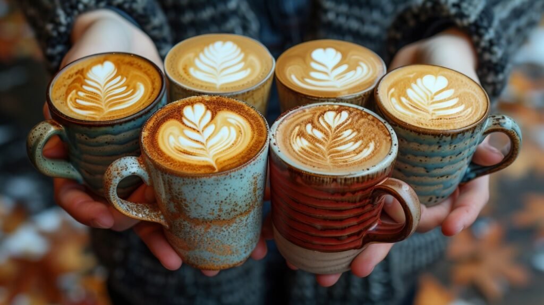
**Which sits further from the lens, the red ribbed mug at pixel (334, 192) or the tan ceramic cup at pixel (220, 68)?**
My answer is the tan ceramic cup.

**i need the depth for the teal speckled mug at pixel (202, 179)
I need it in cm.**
I'd estimate 48.5 centimetres.

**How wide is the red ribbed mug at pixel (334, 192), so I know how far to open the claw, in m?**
Around 0.092 metres across.

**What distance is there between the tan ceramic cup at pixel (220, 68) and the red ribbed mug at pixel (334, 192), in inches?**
About 6.1 inches apart.

